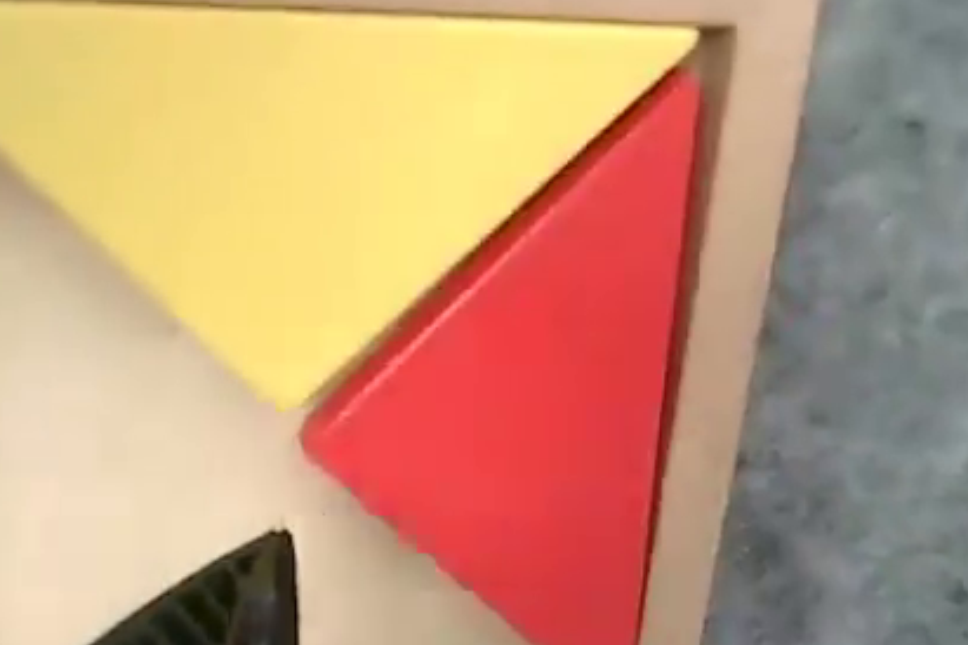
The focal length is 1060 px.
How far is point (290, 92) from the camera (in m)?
0.12
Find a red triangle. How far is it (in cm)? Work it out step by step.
Position in the image: (498, 431)
Edges: (367, 358), (662, 391)
Apparent size = √((662 − 367)² + (391 − 358)²) = 297 px
Physical size ≈ 4.0 cm
Distance = focal length × physical size ÷ apparent size = 1060 × 4.0 ÷ 297 = 14.3 cm
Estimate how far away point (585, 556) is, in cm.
15.1
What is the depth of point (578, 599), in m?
0.15
